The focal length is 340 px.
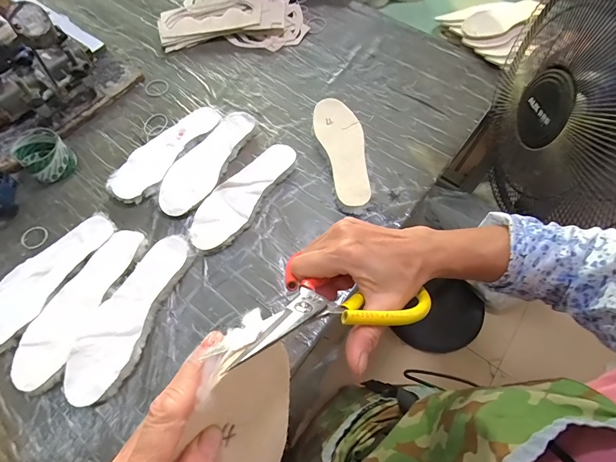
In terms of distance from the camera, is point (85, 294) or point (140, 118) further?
point (140, 118)

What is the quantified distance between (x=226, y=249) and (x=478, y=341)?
106.4cm

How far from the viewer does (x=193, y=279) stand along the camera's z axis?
1.859ft

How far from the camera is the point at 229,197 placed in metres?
0.618

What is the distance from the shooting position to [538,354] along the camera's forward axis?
3.903 ft

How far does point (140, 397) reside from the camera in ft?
1.602

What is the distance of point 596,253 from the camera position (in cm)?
29.5

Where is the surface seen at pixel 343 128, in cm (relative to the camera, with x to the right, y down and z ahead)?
(6.9, -20.1, 67.5)

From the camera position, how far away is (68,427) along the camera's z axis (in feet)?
1.538

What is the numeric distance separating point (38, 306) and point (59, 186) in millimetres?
235

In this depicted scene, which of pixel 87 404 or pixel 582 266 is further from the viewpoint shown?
pixel 87 404

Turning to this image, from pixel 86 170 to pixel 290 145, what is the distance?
0.396 meters

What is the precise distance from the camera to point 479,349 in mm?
1251

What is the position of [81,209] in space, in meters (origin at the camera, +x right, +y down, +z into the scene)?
(-0.409, -0.039, 0.624)

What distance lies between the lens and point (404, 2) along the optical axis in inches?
35.89

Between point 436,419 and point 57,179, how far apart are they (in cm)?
72.2

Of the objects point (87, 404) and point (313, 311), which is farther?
point (87, 404)

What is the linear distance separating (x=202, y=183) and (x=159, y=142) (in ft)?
0.434

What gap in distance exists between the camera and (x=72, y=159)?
657mm

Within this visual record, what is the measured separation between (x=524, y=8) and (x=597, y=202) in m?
0.754

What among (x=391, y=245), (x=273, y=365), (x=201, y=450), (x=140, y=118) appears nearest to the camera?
(x=201, y=450)

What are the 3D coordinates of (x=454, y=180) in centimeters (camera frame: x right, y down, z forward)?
(66.5, -22.8, 157.0)

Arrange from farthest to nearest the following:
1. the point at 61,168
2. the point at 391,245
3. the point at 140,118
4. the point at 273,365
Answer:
the point at 140,118 > the point at 61,168 > the point at 391,245 > the point at 273,365
